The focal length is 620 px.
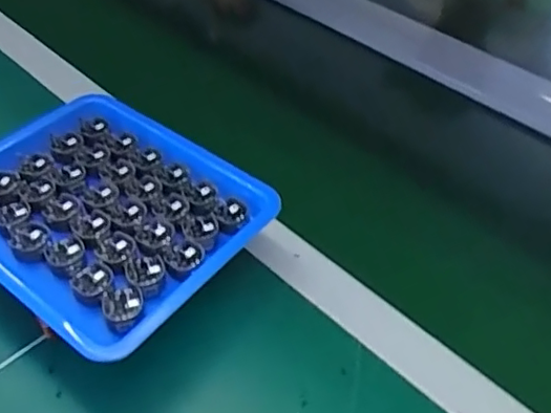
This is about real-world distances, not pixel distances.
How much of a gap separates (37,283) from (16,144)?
5.33 inches

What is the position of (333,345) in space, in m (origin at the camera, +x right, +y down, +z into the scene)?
(0.040, 0.094, 0.444)

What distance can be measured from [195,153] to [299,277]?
0.417ft

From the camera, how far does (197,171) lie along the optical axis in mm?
487

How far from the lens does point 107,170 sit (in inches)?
19.22

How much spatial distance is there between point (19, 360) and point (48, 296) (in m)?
0.061

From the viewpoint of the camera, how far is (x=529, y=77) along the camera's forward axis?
782 millimetres

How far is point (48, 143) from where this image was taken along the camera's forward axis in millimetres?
505

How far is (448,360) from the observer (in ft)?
1.475

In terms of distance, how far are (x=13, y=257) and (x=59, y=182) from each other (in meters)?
0.070

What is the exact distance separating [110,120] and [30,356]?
19.5cm

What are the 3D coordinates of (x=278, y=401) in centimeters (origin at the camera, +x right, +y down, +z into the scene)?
(0.2, 12.4, 41.8)

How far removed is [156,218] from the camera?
0.456 metres

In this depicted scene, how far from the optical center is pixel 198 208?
18.28 inches

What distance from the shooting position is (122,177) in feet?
1.582

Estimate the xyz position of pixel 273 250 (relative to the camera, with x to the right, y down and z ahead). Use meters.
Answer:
(-0.002, 0.033, 0.496)

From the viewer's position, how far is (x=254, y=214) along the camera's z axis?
448 millimetres
